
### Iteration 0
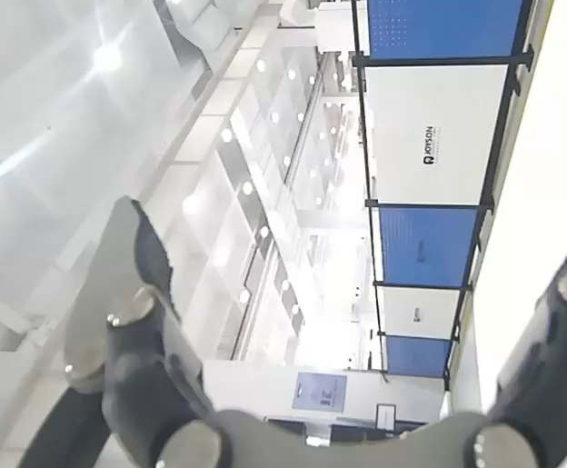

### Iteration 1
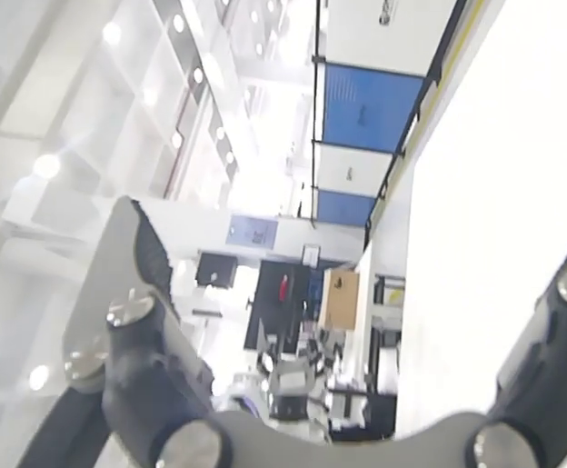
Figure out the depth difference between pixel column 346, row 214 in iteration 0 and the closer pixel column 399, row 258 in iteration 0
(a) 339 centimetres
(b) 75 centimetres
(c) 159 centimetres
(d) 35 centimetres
(a) 339 centimetres

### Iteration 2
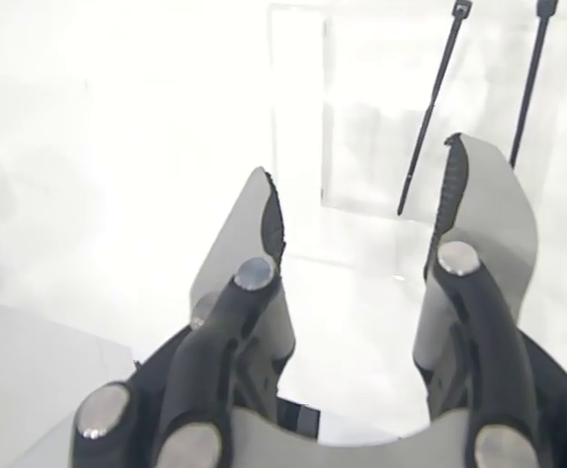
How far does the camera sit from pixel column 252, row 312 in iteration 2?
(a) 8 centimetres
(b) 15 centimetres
(a) 8 centimetres

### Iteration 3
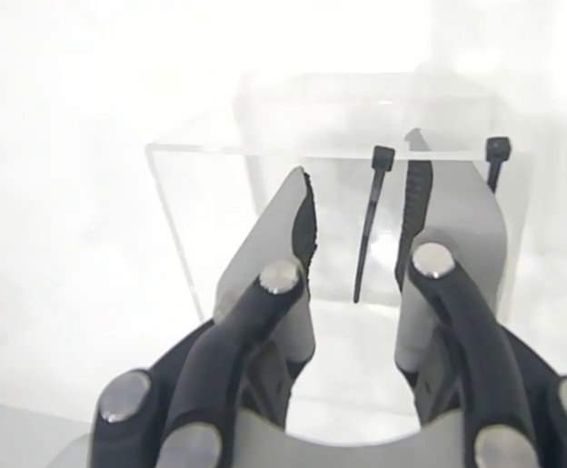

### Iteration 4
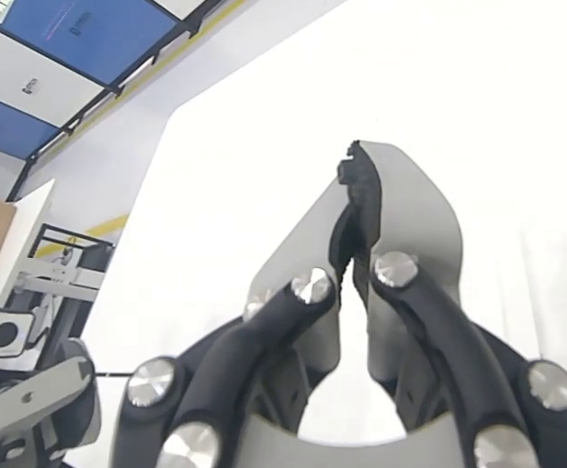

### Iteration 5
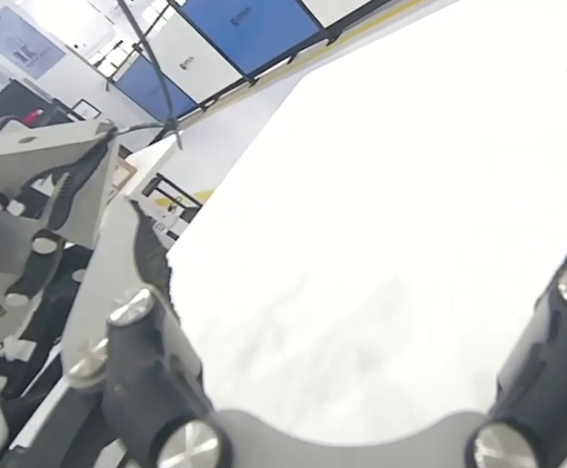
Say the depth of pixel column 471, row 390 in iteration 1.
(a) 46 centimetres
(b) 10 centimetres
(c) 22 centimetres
(a) 46 centimetres
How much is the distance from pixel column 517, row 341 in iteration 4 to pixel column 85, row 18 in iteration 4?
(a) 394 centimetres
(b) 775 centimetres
(a) 394 centimetres
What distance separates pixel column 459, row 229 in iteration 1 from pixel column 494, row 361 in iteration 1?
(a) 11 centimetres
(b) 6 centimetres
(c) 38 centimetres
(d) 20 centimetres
(d) 20 centimetres
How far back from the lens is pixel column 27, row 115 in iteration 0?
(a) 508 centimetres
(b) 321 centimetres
(a) 508 centimetres
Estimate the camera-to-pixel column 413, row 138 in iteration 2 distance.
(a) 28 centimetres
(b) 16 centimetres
(b) 16 centimetres
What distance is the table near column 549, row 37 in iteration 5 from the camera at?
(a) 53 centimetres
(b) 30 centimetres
(b) 30 centimetres
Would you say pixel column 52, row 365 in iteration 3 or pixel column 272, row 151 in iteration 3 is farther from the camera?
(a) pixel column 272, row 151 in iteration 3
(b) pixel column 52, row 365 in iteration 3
(b) pixel column 52, row 365 in iteration 3
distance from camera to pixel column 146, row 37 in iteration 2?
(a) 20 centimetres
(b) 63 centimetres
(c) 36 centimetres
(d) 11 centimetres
(a) 20 centimetres
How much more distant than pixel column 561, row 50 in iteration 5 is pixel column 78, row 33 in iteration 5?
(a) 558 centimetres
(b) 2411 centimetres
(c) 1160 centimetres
(a) 558 centimetres
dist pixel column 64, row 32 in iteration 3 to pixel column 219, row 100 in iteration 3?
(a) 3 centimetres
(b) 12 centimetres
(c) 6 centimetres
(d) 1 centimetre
(c) 6 centimetres
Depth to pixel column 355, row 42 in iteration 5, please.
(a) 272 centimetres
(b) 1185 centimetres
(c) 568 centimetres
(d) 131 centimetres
(a) 272 centimetres
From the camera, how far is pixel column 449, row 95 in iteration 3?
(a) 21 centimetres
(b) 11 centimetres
(b) 11 centimetres
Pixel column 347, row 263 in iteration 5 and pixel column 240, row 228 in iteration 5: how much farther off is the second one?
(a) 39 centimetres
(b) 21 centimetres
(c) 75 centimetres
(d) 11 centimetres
(b) 21 centimetres
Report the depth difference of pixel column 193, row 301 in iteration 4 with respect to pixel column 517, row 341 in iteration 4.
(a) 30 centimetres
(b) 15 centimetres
(a) 30 centimetres
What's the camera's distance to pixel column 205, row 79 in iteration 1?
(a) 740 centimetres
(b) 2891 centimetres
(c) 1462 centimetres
(a) 740 centimetres
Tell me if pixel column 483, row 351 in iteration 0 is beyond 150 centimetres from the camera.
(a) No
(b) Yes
(a) No
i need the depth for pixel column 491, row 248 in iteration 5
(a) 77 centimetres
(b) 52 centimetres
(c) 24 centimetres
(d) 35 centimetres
(c) 24 centimetres
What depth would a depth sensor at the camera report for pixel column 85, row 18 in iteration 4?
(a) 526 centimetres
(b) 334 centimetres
(b) 334 centimetres
